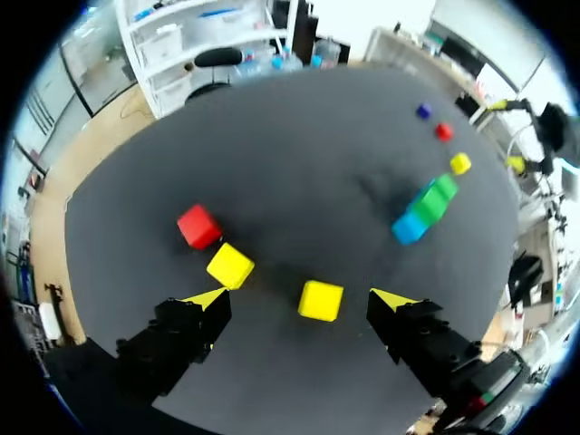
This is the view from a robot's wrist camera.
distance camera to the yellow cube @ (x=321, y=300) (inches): 6
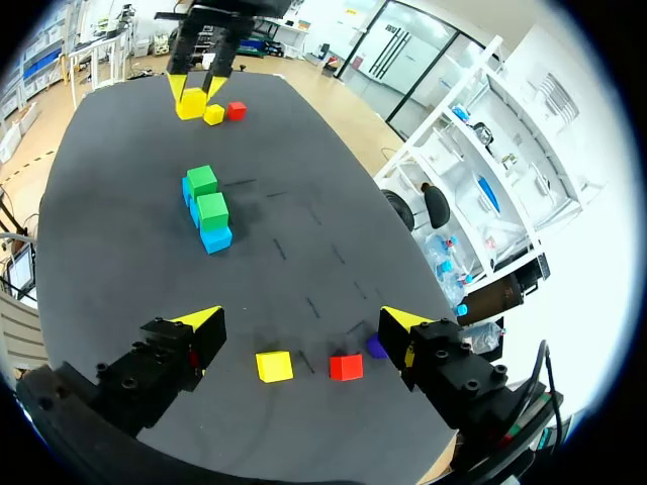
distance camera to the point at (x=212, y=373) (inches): 7
